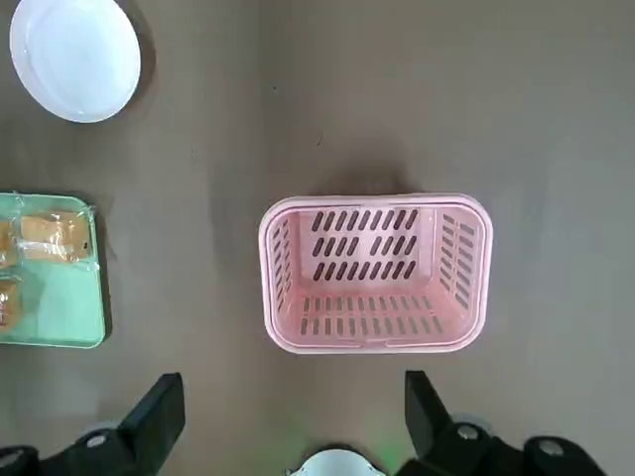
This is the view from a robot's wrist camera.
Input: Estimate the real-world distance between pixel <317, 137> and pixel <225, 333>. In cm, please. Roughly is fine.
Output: 36 cm or so.
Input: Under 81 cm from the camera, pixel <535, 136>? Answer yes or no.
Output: yes
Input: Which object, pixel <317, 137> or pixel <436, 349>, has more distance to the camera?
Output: Pixel <317, 137>, it's more distant.
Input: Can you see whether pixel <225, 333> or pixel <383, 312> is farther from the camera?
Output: I think pixel <225, 333>.
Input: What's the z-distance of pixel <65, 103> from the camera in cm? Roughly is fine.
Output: 57 cm.
